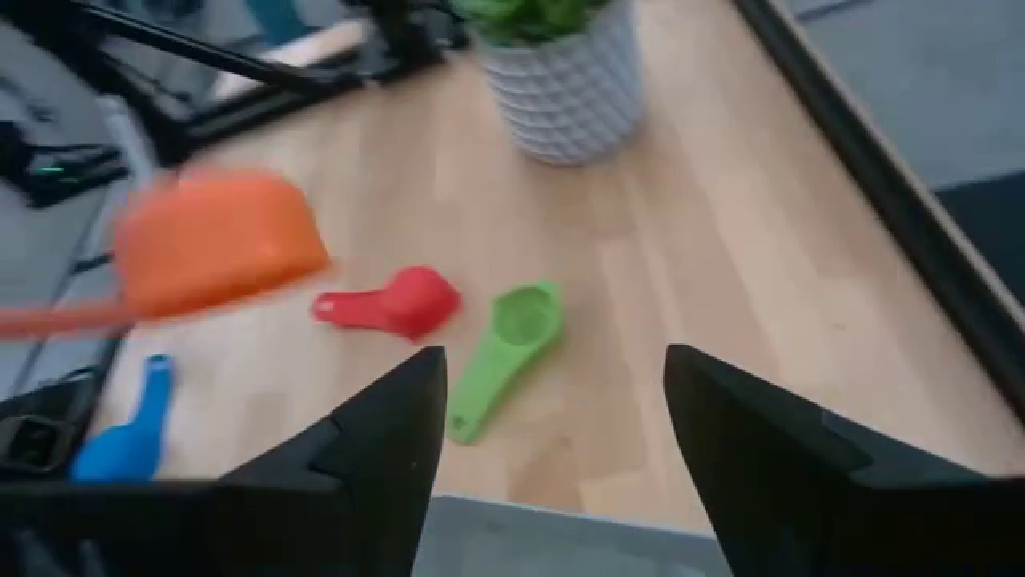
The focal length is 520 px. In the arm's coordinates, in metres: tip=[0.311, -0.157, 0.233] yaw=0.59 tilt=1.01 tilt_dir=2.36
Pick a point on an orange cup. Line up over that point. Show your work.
Orange cup: at (217, 241)
Spot straight below the gripper: (649, 534)
Offset right in the picture ≈ -0.121 m
Offset up in the picture ≈ 0.071 m
Picture right, in the arm's axes = (cos(yaw), sin(yaw)) = (cos(0.59), sin(0.59)) = (0.831, 0.556)
Picture up, in the arm's axes = (-sin(yaw), cos(yaw)) = (-0.556, 0.831)
Move = offset right × picture right + offset up × picture up = -0.121 × (0.831, 0.556) + 0.071 × (-0.556, 0.831) = (-0.140, -0.008) m
New position = tip + move = (0.311, -0.157) + (-0.140, -0.008) = (0.171, -0.165) m
Length of the move = √((-0.140)² + (-0.008)²) = 0.140 m
Lined up before the move (within 0.02 m)? 0.140 ≥ 0.02, so no
